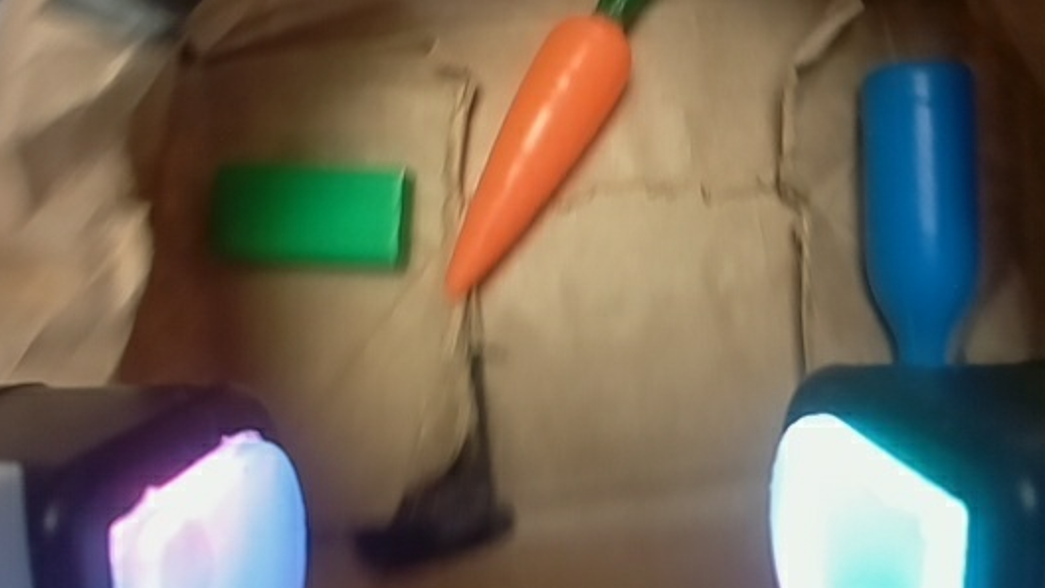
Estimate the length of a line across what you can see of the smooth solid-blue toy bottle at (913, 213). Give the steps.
Physical span ≈ 3.4 cm
Edges: (859, 213), (978, 213)
Apparent span = 978 − 859 = 119 px
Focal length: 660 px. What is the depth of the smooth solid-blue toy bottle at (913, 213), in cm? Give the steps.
Depth = focal length × physical span ÷ apparent span = 660 × 3.4 ÷ 119 = 18.9 cm
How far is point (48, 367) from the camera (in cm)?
11.2
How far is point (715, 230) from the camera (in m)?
0.211
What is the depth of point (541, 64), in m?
0.200
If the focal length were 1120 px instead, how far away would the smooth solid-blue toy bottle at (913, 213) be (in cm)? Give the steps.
Depth = focal length × physical span ÷ apparent span = 1120 × 3.4 ÷ 119 = 32.0 cm
